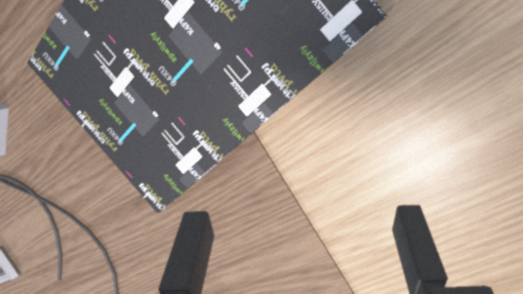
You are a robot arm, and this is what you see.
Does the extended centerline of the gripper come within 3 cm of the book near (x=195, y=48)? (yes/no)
No.
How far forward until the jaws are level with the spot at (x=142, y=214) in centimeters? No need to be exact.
Approximately 11 cm.
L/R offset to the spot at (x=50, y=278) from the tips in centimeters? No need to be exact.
25 cm left.
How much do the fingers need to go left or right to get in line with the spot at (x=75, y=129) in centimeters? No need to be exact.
18 cm left.
